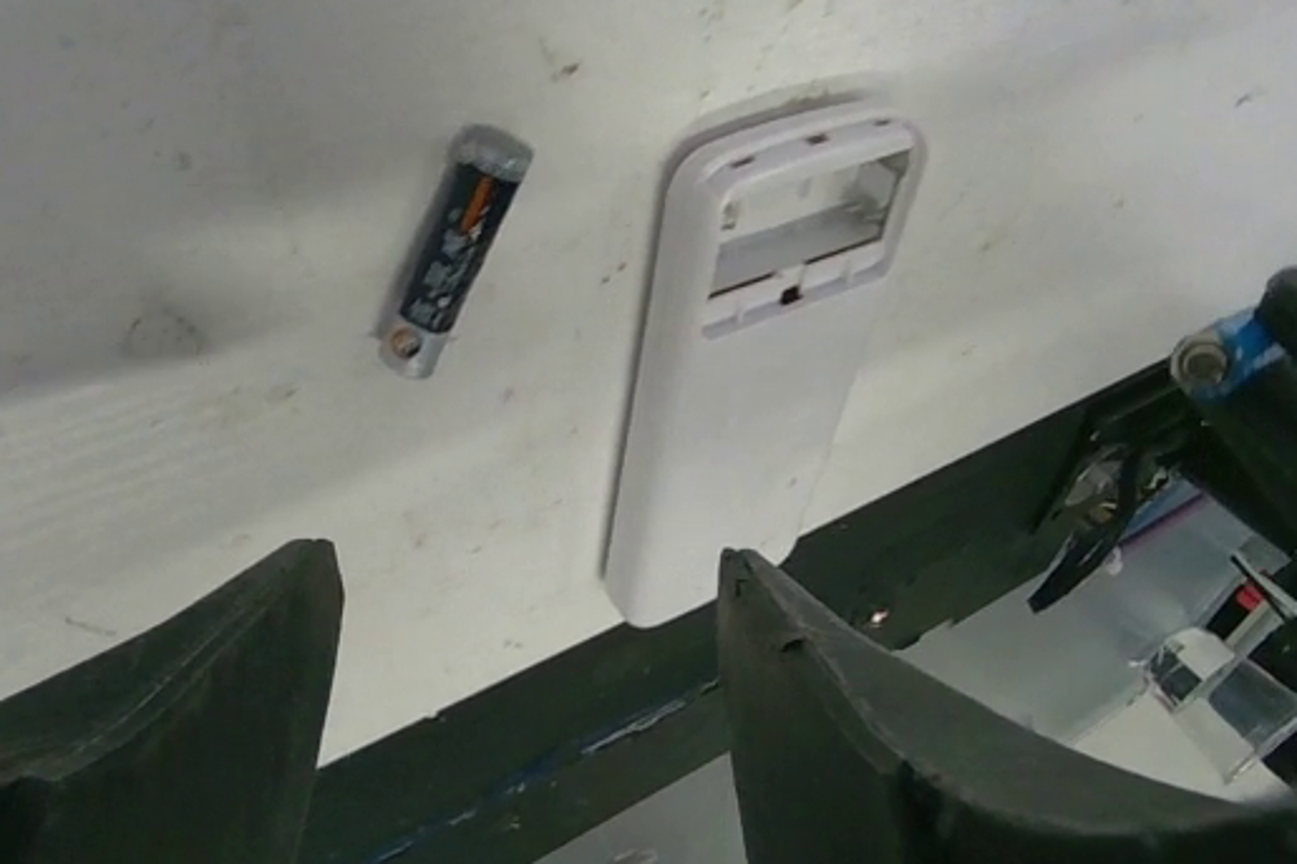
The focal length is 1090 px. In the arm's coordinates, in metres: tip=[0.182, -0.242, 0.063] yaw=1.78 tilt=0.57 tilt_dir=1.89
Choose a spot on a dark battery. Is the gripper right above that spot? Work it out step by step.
Dark battery: at (492, 159)
Spot straight below the gripper: (356, 334)
Gap right in the image ≈ 0.023 m
Gap up in the image ≈ 0.030 m
Image right, in the arm's axes = (cos(yaw), sin(yaw)) = (cos(1.78), sin(1.78)) = (-0.208, 0.978)
Image up, in the arm's axes = (-sin(yaw), cos(yaw)) = (-0.978, -0.208)
Move = gap right × image right + gap up × image up = 0.023 × (-0.208, 0.978) + 0.030 × (-0.978, -0.208) = (-0.034, 0.016) m
New position = tip + move = (0.182, -0.242) + (-0.034, 0.016) = (0.148, -0.226) m
Length of the move = √((-0.034)² + 0.016²) = 0.038 m
Lined up (within 0.02 m)? 0.038 ≥ 0.02, so no
